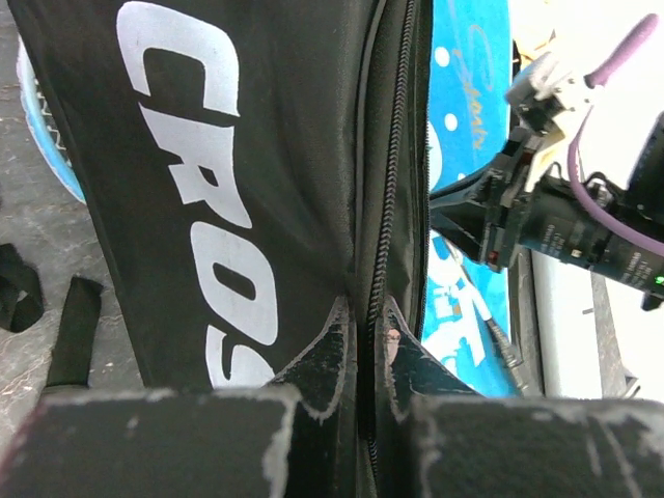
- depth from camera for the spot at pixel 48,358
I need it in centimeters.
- I'd estimate 27.1 cm.
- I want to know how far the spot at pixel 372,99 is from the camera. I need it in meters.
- 0.114 m, roughly.
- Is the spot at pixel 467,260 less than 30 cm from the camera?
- Nope
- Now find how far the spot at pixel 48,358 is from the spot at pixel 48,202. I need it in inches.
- Best guess: 3.5 in.
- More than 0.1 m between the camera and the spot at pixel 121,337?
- Yep
